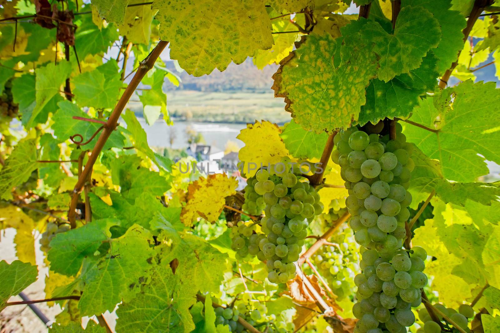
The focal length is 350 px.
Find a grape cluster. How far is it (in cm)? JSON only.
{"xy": [381, 227], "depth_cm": 27.4}
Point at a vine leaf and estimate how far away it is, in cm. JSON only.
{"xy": [326, 81], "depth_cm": 28.1}
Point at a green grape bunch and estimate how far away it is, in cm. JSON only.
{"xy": [283, 218], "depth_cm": 37.1}
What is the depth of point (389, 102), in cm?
26.9
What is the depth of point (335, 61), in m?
0.277
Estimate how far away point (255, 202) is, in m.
0.457
